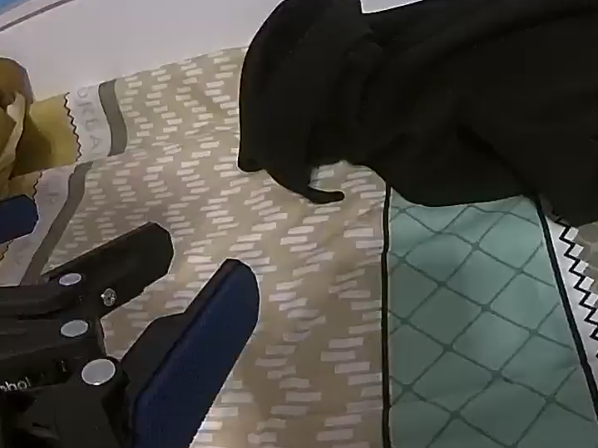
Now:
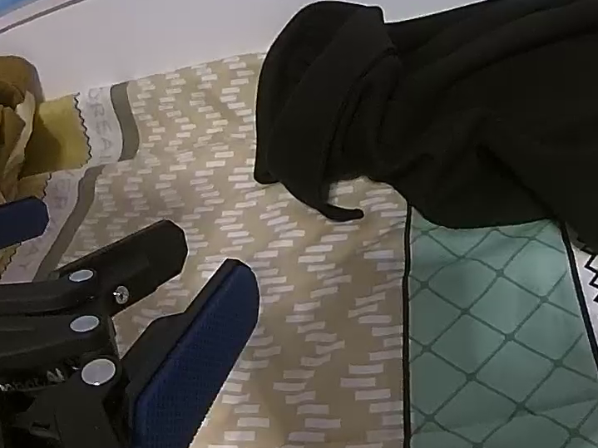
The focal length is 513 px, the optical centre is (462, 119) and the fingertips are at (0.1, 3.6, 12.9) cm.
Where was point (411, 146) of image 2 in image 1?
[390, 128]
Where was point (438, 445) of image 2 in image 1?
[416, 414]
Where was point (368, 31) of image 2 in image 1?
[347, 20]
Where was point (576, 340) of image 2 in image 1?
[552, 309]
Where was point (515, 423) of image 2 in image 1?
[491, 391]
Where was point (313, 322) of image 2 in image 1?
[295, 299]
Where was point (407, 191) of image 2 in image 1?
[386, 172]
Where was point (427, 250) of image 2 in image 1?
[406, 227]
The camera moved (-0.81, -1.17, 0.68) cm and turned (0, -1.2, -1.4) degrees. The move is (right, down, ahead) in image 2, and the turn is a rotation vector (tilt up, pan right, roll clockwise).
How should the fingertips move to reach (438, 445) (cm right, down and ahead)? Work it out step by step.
Same point in image 1: (416, 414)
Lens distortion: too large to triangulate
Estimated depth ≈ 17.2 cm
Right of the camera ≈ -1.0 cm
Down from the camera ≈ 12.9 cm
Offset = (right, down, depth) − fingertips = (-1.0, 12.9, 17.2) − (0.1, 3.6, 12.9) = (-1.1, 9.3, 4.3) cm
If I closed now, would that point be between the fingertips? no
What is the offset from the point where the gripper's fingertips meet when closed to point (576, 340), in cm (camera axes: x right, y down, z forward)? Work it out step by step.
Same point in image 1: (552, 309)
Lens distortion: too large to triangulate
Estimated depth ≈ 20.6 cm
Right of the camera ≈ 5.0 cm
Down from the camera ≈ 9.7 cm
Offset = (right, down, depth) − fingertips = (5.0, 9.7, 20.6) − (0.1, 3.6, 12.9) = (4.9, 6.1, 7.7) cm
If I closed now, would that point be between the fingertips? no
